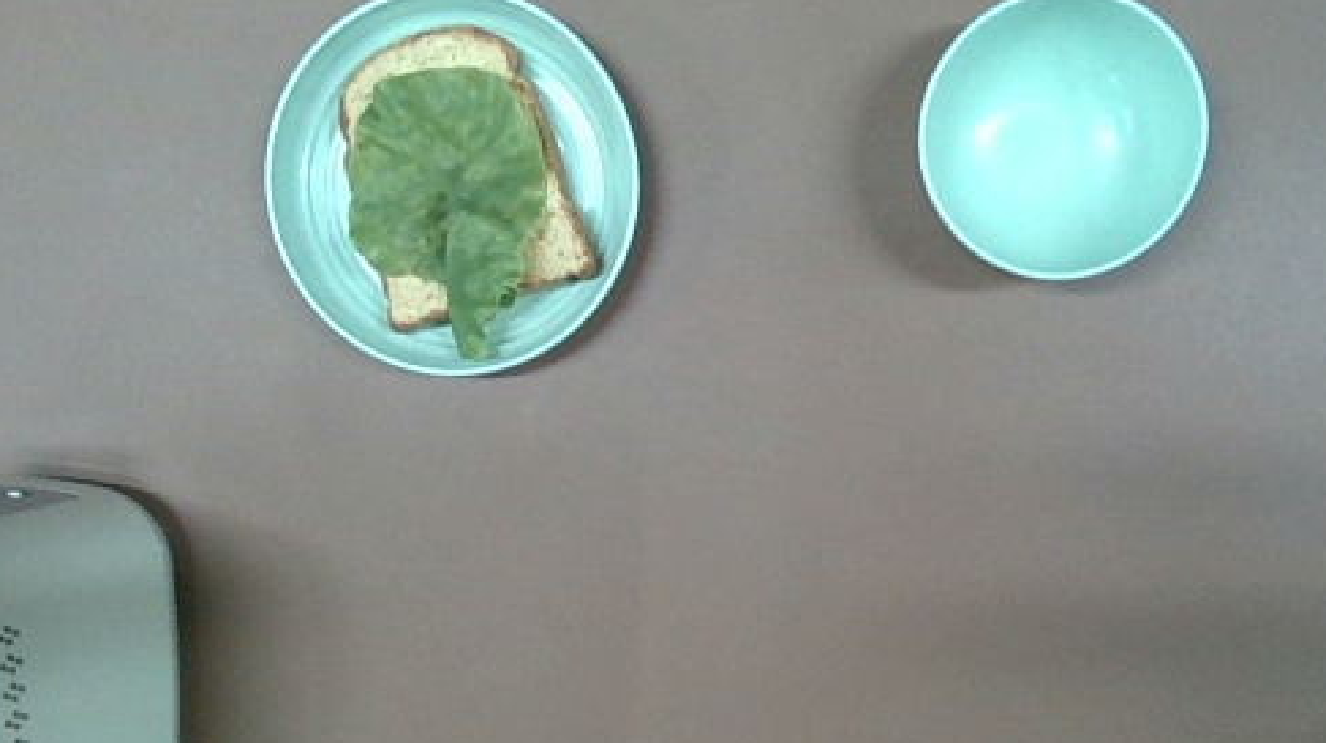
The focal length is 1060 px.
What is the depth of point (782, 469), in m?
0.58
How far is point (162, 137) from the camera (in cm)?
57.9
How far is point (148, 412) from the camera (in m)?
0.60
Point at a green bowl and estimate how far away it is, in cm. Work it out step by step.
Position in the image: (1068, 107)
Edges: (918, 133), (1207, 133)
Size in the image = 1207 - 918 = 289 px
Real size ~ 13.4 cm
Distance = focal length * real size / size in the image = 1060 * 13.4 / 289 = 49.1 cm
